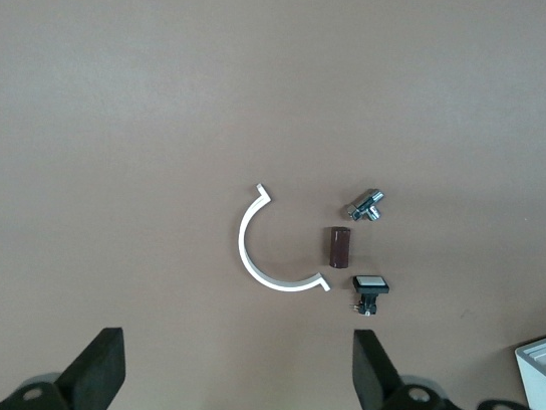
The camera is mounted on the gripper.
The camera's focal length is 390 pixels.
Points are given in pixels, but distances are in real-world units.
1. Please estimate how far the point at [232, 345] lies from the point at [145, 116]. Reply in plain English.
Straight-line distance, the point at [232, 345] to the point at [145, 116]: 15.6 in.
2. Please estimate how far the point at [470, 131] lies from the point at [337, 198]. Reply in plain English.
Straight-line distance, the point at [470, 131] to the point at [337, 198]: 9.0 in.
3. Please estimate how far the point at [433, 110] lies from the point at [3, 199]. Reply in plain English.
Straight-line distance, the point at [433, 110] to the point at [3, 199]: 26.6 in.
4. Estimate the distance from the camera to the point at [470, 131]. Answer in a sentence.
The distance from the camera to the point at [470, 131] is 23.9 in.
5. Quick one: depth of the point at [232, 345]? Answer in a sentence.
The distance between the lens and the point at [232, 345] is 25.6 in.
